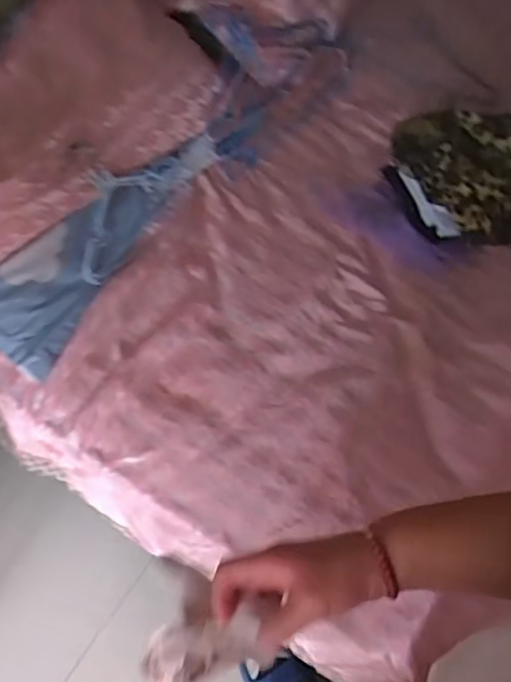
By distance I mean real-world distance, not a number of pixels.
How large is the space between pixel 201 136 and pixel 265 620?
94.0 centimetres

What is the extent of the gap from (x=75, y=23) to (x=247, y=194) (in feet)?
1.396

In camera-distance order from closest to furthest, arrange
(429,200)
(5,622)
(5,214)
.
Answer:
(5,214)
(429,200)
(5,622)

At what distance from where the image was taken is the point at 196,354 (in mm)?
947

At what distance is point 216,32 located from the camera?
50.91 inches

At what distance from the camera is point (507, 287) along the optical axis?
1.085 m

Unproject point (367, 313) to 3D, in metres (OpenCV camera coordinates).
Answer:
(0.190, -0.046, 1.033)

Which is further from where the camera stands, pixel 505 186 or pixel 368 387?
pixel 505 186

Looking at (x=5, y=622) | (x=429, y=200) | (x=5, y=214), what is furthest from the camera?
(x=5, y=622)

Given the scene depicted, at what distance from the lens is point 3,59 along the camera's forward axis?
40.66 inches

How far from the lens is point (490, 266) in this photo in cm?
109.9

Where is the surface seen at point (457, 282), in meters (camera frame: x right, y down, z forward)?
(0.352, -0.101, 1.075)

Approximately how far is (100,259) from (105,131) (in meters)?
0.219

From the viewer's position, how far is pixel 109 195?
3.302 ft

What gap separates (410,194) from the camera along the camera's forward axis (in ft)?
3.692

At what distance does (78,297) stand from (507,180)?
0.751m

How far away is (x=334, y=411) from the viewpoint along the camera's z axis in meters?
0.922

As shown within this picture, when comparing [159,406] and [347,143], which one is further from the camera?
[347,143]

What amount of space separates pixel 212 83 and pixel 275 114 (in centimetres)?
18.1

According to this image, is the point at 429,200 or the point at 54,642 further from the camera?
the point at 54,642

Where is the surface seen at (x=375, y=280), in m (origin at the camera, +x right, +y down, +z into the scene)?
(0.207, -0.104, 1.059)

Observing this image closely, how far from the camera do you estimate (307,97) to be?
1333 millimetres

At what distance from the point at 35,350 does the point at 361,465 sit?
0.533 m
